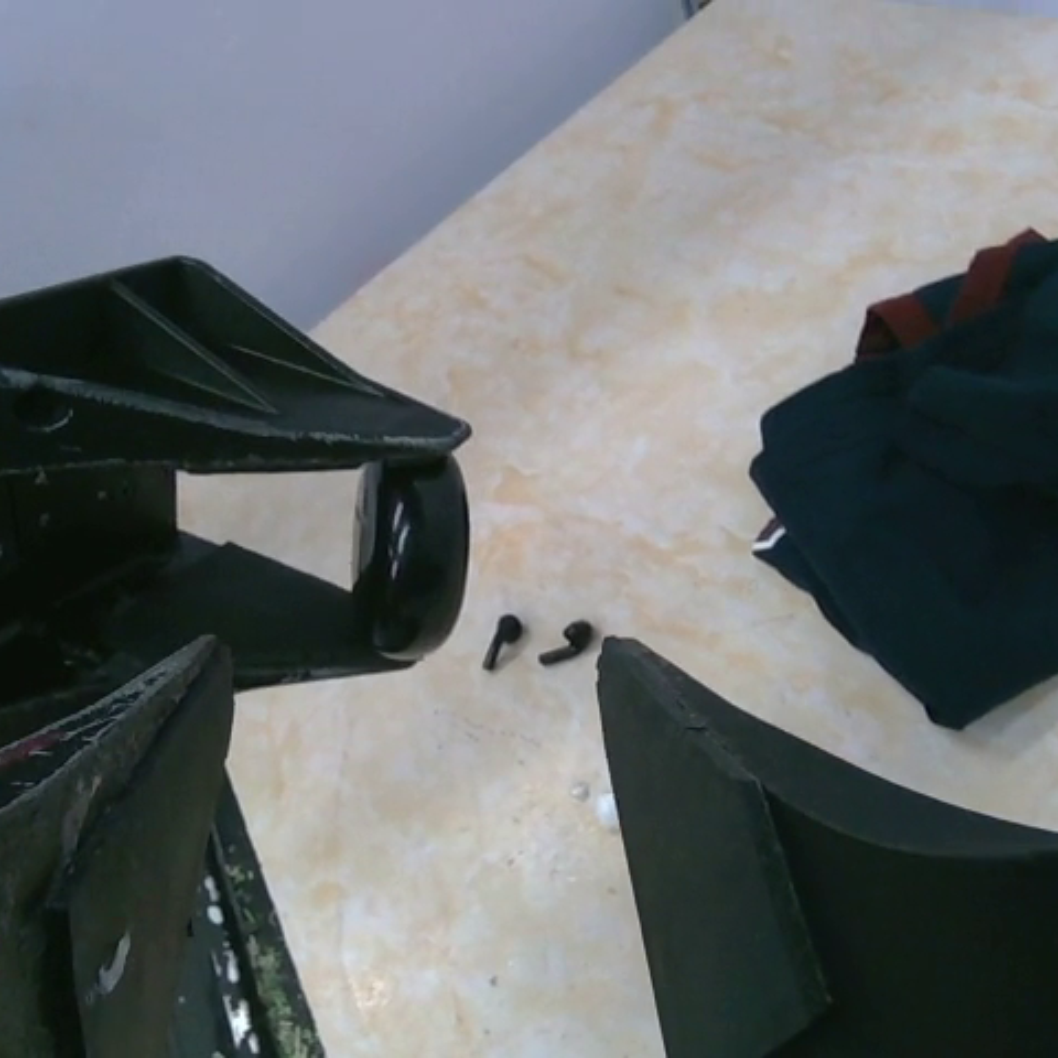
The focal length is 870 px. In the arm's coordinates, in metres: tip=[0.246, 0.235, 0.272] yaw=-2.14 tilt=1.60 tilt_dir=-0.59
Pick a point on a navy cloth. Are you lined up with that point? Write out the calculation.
Navy cloth: at (955, 483)
Where the gripper would land if it went straight down: (733, 999)
Gap right in the picture ≈ 0.140 m
Gap up in the picture ≈ 0.162 m
Picture right, in the arm's axes = (cos(yaw), sin(yaw)) = (cos(-2.14), sin(-2.14)) = (-0.539, -0.842)
Picture up, in the arm's axes = (-sin(yaw), cos(yaw)) = (0.842, -0.539)
Move = gap right × picture right + gap up × picture up = 0.140 × (-0.539, -0.842) + 0.162 × (0.842, -0.539) = (0.061, -0.205) m
Target = tip + move = (0.246, 0.235) + (0.061, -0.205) = (0.307, 0.030) m
Length of the move = √(0.061² + (-0.205)²) = 0.214 m
Lined up (within 0.02 m)? 0.214 ≥ 0.02, so no
